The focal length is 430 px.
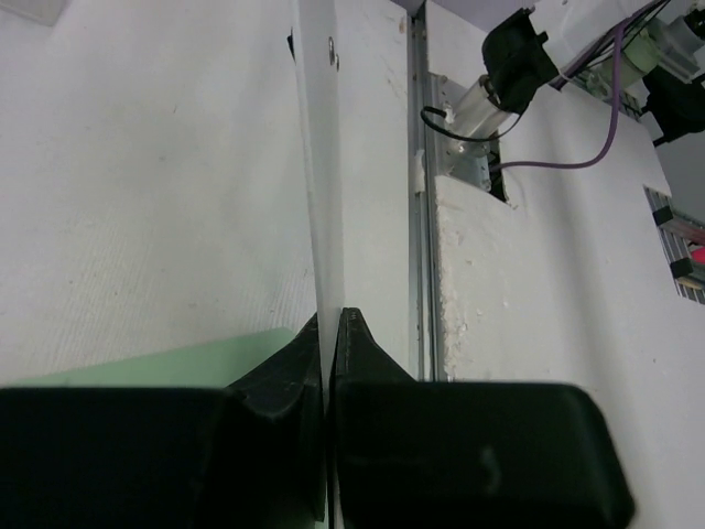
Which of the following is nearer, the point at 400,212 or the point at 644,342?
the point at 400,212

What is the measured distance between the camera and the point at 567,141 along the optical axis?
2.549 ft

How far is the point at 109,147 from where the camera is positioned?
1.223 ft

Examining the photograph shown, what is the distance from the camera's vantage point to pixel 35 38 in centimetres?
38.3

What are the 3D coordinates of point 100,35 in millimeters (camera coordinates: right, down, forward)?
(-249, -229, 416)

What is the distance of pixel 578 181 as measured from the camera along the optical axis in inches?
28.85

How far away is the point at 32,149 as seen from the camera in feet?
1.12

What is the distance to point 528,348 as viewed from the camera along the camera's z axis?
50.2cm

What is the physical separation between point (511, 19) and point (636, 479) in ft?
1.82

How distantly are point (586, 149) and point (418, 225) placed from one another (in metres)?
0.49

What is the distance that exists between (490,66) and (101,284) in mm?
476

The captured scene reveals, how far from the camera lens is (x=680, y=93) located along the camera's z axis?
5.453 ft

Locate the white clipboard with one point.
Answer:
(314, 164)

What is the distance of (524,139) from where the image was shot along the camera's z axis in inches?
27.80

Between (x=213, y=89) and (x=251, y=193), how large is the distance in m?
0.13

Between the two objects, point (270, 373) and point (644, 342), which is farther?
point (644, 342)

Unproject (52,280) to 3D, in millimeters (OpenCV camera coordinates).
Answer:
(-221, 8, 310)
